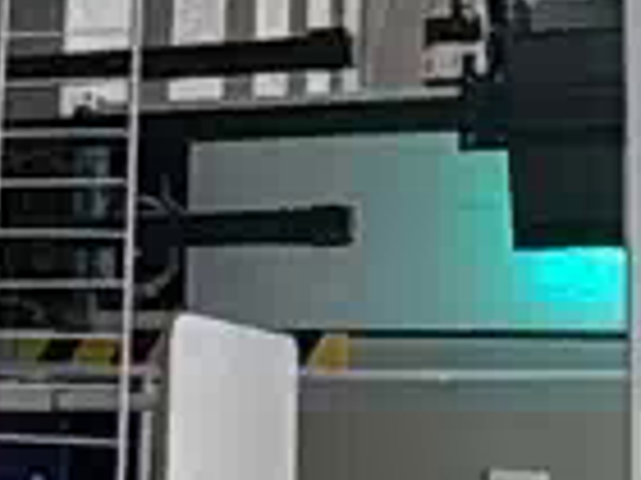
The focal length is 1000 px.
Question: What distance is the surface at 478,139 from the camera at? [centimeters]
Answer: It's roughly 141.9 centimeters from the lens.

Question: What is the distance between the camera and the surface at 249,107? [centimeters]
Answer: The depth is 148.9 centimeters.

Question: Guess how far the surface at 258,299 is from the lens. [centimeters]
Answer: The depth is 224.9 centimeters.

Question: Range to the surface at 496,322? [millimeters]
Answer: Approximately 2109 millimeters.

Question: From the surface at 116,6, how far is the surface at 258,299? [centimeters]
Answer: The distance is about 77.6 centimeters.

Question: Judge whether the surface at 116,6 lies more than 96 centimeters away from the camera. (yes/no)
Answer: Yes.

